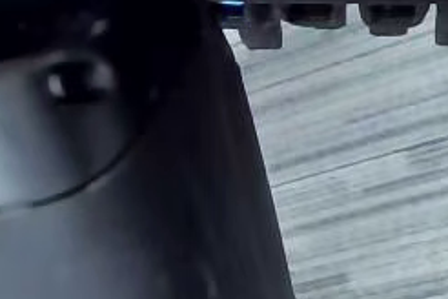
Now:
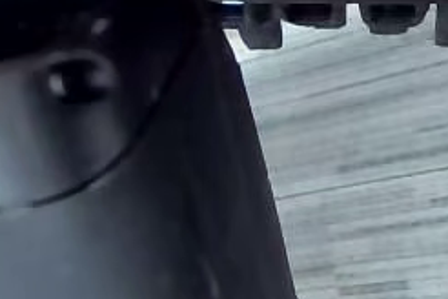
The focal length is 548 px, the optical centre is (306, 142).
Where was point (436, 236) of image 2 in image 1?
[371, 225]
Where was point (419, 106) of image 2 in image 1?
[345, 98]
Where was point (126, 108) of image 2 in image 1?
on the gripper
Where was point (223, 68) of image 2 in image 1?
on the gripper
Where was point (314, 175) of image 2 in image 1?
hidden
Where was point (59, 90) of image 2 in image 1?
on the gripper
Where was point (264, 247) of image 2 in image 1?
on the gripper
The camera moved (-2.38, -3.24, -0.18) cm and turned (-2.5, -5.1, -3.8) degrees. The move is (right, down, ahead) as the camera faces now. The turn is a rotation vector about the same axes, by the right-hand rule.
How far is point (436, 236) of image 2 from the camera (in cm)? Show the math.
Match in image 1: (371, 225)
Lens distortion: small
Corrected for the turn = (371, 225) rotated by (2.5, 5.1, 3.8) degrees = (416, 207)
Parallax in y = 207 - 236 = -29 px
Pixels from centre = 207 - 142 = 65 px
Depth = (focal length · move down - pixels from centre · move ahead) / parallax = (548 · (-3.24) - 65 · (-0.18)) / (-29) = (-1775.52 - (-11.7)) / (-29) = -1763.82 / (-29) = 60.8 cm
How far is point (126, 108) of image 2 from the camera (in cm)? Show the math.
Match in image 1: it moves with the camera, so can't triangulate
Depth by eye ≈ 5.0 cm
